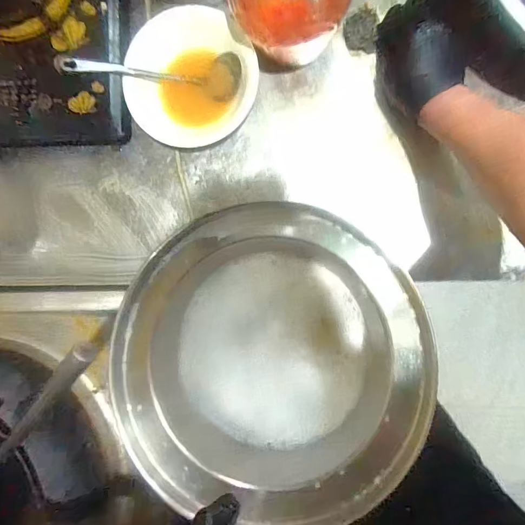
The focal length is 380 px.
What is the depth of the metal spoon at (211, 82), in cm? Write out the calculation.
Opposite edges: (55, 68), (241, 63)
Physical span across the line of sight ≈ 23.8 cm
Span in pixels = sqrt((241 - 55)^2 + (68 - 63)^2) = 186 px
Distance = focal length * physical span / span in pixels = 380 * 23.8 / 186 = 48.6 cm
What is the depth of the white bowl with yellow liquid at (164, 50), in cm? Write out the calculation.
Opposite edges: (189, 4), (189, 149)
Physical span across the line of sight ≈ 18.8 cm
Span in pixels = 149 - 4 = 145 px
Distance = focal length * physical span / span in pixels = 380 * 18.8 / 145 = 49.3 cm
